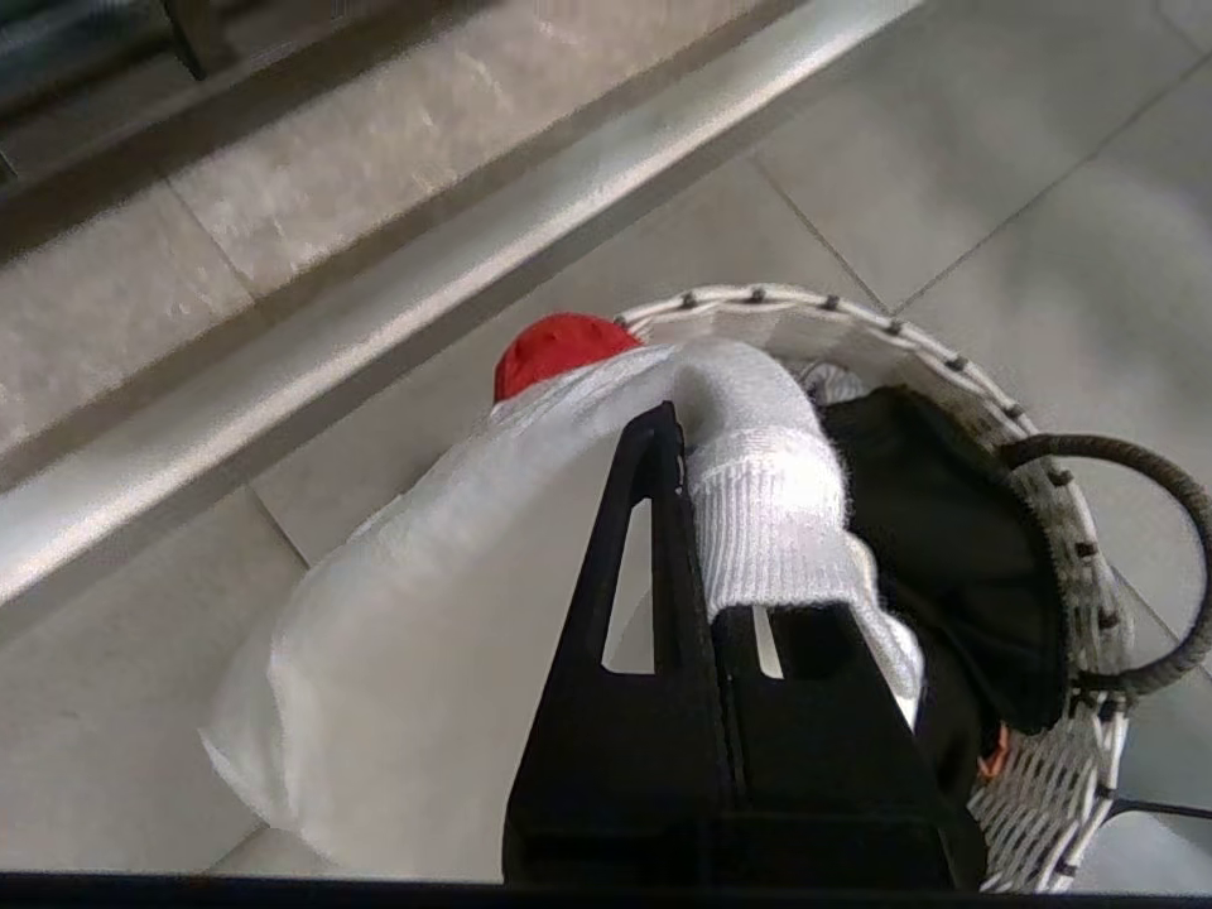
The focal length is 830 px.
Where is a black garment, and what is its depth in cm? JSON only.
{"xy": [942, 519], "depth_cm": 43.0}
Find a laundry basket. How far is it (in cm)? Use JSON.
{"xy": [1043, 806], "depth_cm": 42.8}
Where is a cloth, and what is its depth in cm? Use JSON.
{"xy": [571, 338], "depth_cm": 38.2}
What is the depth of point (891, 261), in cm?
86.8
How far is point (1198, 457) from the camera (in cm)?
87.1
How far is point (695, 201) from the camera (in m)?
0.843
